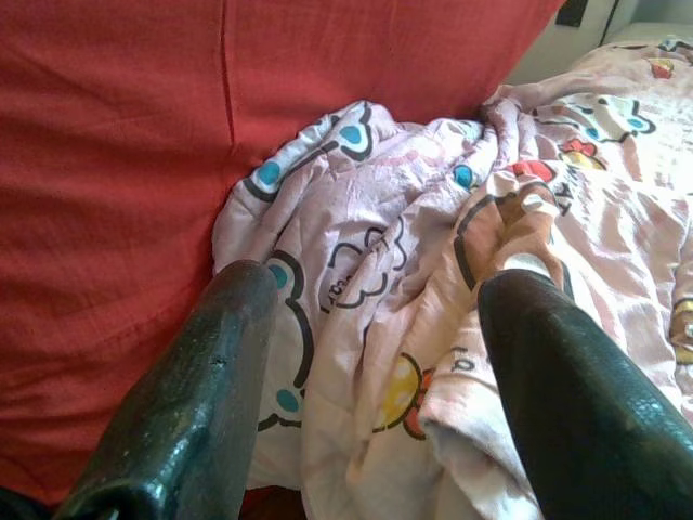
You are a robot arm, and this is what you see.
* **the surface at <412, 372> z distance from camera:** 14.5 inches
* **estimated depth of the surface at <572, 77>:** 33.5 inches
* **sensor-to-surface at <316, 421> distance:** 16.3 inches
* **camera-nearest of the surface at <128, 22> and the surface at <419, 215>:** the surface at <128, 22>
* **the surface at <133, 35> distance from viewpoint:** 10.1 inches
* **the surface at <119, 145> distance to camera:** 11.4 inches
* **the surface at <316, 421> distance from the surface at <419, 215>:** 9.0 inches
* **Euclidean distance the surface at <572, 77> to the surface at <412, 372>:** 30.2 inches
